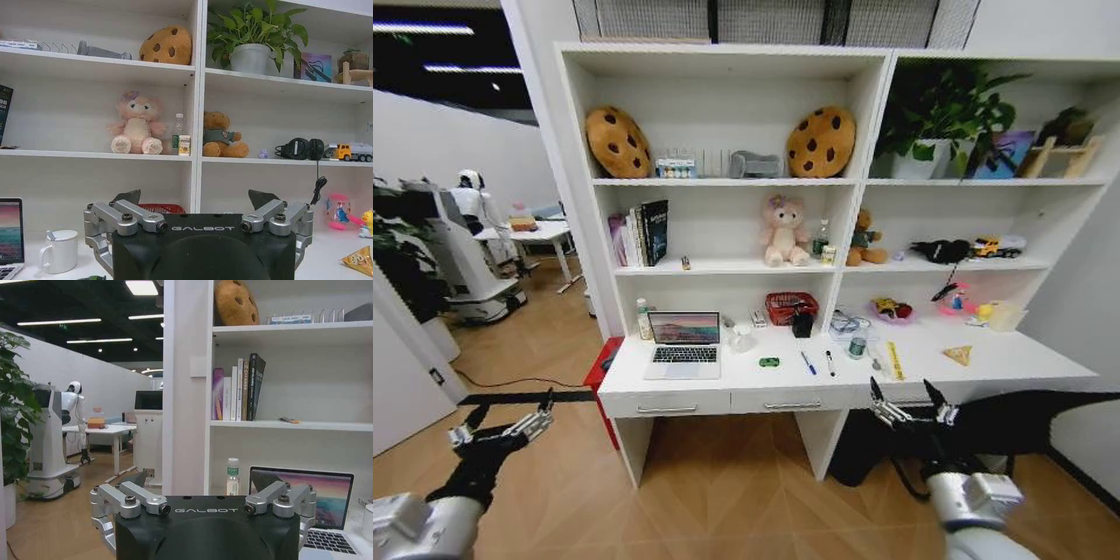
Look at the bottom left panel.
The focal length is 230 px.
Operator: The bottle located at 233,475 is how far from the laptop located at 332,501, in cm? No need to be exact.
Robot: 32 cm
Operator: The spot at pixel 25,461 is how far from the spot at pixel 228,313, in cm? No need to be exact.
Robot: 217 cm
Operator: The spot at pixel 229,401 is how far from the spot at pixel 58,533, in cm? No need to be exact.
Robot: 202 cm
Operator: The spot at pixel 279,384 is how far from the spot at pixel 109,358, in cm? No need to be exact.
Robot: 628 cm
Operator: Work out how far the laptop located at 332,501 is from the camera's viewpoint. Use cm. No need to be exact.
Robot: 71 cm
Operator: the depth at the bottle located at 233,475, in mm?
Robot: 852 mm
